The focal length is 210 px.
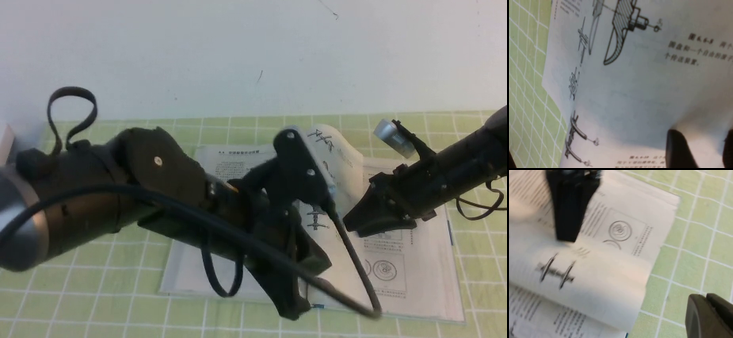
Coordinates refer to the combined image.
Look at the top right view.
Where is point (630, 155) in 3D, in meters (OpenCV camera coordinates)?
(0.006, 0.041, 0.131)

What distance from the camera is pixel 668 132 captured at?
112 mm

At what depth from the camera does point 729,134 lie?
0.119 m

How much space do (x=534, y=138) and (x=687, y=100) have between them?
1.178 feet

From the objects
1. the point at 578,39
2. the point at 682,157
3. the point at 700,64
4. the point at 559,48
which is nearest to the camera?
the point at 682,157

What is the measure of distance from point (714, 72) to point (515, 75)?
0.427 meters

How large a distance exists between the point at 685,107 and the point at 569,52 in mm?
158

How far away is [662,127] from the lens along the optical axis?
0.402 ft

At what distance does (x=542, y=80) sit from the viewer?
31.5 cm

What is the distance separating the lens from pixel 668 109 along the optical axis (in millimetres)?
118

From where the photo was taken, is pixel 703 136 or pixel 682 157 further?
pixel 703 136

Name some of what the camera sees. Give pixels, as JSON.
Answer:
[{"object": "page", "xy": [624, 88]}]

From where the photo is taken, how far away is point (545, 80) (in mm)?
306

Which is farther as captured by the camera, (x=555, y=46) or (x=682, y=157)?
(x=555, y=46)

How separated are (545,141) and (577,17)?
9.26 inches

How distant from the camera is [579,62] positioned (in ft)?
0.714

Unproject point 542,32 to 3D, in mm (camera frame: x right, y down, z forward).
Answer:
(-116, -84, 320)

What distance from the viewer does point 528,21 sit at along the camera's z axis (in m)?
0.353
